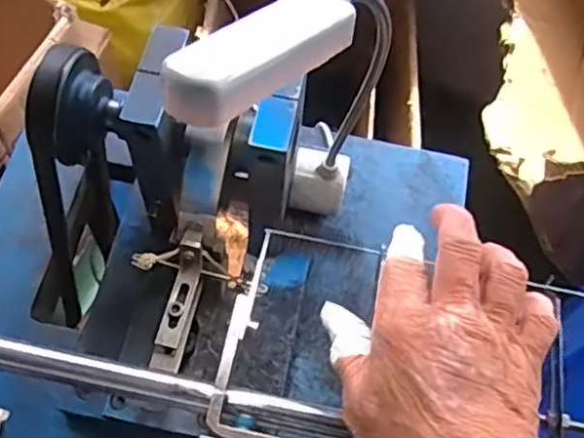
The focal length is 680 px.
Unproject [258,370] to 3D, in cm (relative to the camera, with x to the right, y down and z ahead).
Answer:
(-2.0, 9.2, 41.2)

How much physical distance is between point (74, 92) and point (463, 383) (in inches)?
9.62

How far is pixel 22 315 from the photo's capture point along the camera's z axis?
43.6cm

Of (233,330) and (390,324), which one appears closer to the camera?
(390,324)

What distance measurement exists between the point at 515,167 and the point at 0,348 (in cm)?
53.8

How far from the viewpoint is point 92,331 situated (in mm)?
412

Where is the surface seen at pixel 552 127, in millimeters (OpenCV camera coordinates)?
(327, -115, 862)

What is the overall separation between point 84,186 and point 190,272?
0.158 m

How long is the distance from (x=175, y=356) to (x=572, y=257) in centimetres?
54.6

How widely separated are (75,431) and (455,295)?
24.8 centimetres

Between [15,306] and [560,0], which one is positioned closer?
[15,306]

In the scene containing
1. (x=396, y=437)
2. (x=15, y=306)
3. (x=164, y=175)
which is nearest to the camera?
(x=396, y=437)

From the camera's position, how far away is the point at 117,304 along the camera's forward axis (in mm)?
412

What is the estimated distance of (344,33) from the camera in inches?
10.15

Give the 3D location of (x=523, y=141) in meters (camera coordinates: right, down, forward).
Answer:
(0.267, -0.089, 0.791)

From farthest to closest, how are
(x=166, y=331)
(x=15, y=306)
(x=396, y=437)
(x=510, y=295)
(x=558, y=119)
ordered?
(x=558, y=119), (x=15, y=306), (x=166, y=331), (x=510, y=295), (x=396, y=437)

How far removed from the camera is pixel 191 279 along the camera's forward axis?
367 millimetres

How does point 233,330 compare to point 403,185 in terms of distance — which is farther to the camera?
point 403,185

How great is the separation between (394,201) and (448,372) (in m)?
0.235

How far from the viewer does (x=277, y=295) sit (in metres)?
0.436

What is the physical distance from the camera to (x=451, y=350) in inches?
10.65

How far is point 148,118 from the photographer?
33.1cm

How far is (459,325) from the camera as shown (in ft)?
0.911
